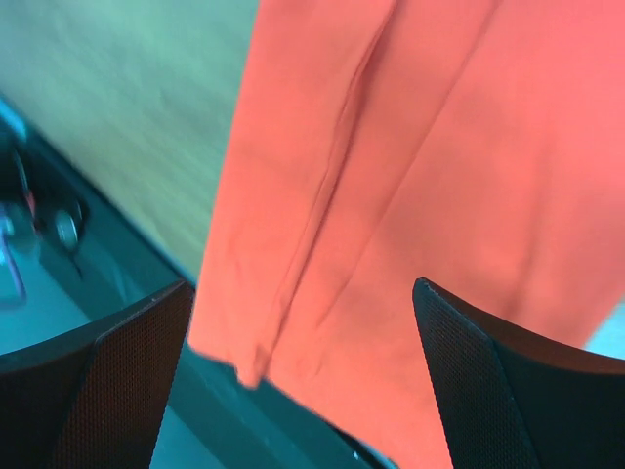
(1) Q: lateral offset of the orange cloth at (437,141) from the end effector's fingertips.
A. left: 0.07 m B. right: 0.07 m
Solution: B
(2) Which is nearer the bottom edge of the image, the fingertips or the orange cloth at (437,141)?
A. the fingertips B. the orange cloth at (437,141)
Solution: A
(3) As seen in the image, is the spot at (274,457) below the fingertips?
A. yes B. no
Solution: A
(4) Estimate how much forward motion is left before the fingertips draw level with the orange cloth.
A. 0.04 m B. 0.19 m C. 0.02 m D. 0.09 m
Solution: D
